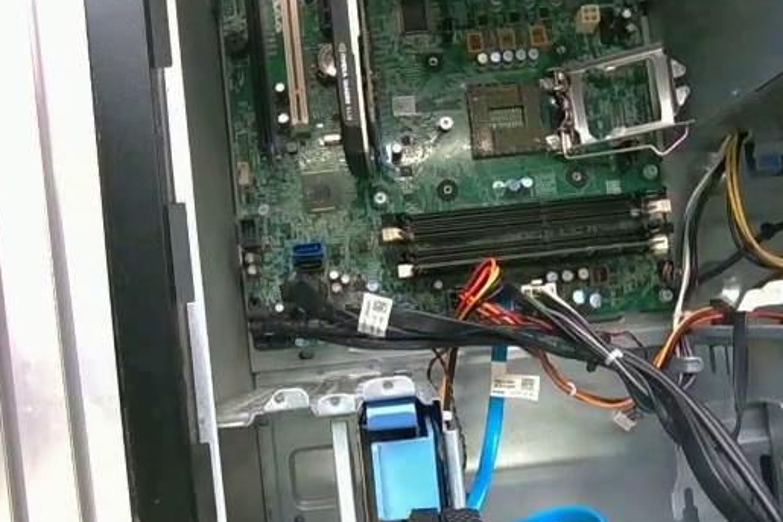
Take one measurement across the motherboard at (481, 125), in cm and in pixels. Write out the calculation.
True span ~ 24.6 cm
Endpoints: (231, 125), (677, 125)
Apparent span = 677 - 231 = 446 px
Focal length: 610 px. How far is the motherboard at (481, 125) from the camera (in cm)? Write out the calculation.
Depth = focal length * true span / apparent span = 610 * 24.6 / 446 = 33.6 cm
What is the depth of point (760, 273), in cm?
34.9
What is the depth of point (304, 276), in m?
0.335
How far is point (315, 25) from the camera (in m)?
0.343
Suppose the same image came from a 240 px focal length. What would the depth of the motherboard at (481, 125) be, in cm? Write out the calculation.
Depth = focal length * true span / apparent span = 240 * 24.6 / 446 = 13.2 cm
